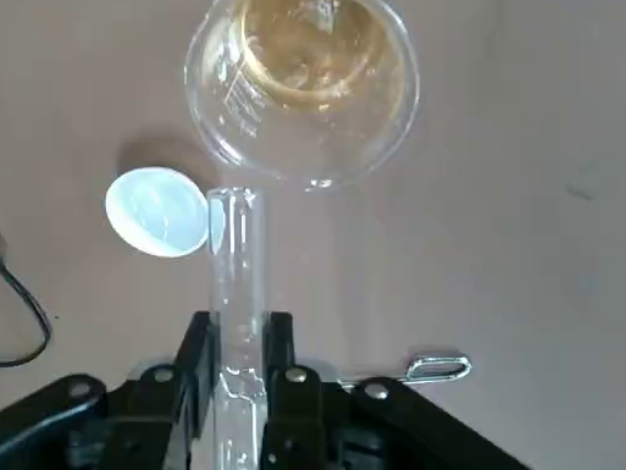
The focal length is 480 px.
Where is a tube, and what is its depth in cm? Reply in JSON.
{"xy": [233, 264], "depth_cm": 13.8}
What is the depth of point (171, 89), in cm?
27.0
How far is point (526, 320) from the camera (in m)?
0.34
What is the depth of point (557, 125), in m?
0.26
